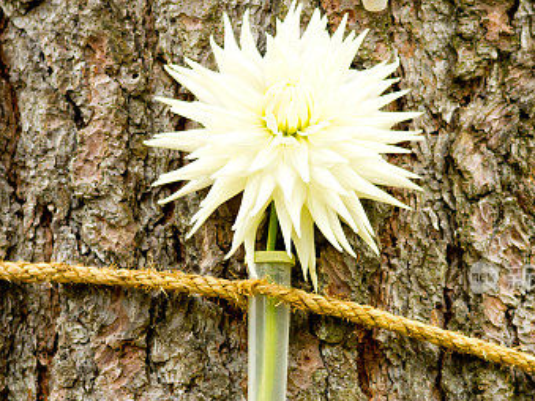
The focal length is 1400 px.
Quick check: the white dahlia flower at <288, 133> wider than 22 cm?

Nope.

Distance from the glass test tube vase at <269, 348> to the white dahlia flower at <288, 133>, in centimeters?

11.1

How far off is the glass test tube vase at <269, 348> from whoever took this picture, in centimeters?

72.8

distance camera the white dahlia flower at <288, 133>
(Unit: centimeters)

71.6

